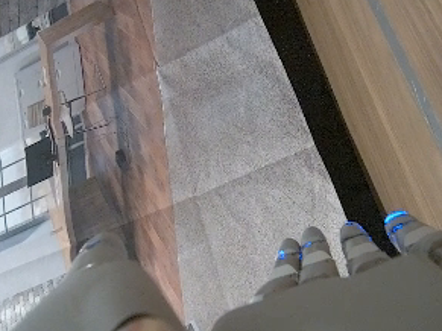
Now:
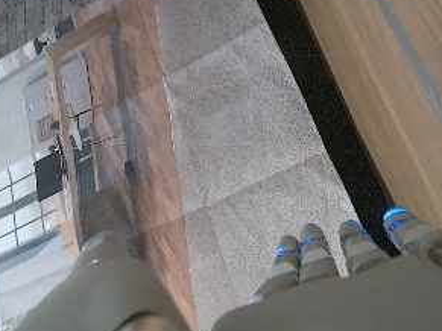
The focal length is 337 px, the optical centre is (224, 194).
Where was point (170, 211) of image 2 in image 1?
[160, 200]
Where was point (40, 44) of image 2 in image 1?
[33, 29]
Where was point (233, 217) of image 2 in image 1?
[221, 208]
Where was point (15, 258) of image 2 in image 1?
[3, 243]
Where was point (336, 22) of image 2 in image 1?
[328, 17]
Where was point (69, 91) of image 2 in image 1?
[61, 78]
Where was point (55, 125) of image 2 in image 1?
[47, 111]
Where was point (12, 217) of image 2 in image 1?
[1, 202]
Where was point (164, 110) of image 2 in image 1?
[157, 99]
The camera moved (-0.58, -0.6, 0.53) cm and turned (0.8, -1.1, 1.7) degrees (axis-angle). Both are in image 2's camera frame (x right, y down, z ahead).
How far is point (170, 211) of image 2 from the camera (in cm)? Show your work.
Match in image 1: (160, 200)
Lens distortion: small
Corrected for the turn = (160, 200) rotated by (-0.8, 1.1, -1.7) degrees = (167, 206)
Parallax in y = 206 − 211 = -5 px, too small to triangulate
Depth ≈ 53.7 cm
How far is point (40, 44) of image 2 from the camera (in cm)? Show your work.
Match in image 1: (33, 29)
Lens distortion: small, but non-square pixels can throw off triangulation
Depth ≈ 69.9 cm
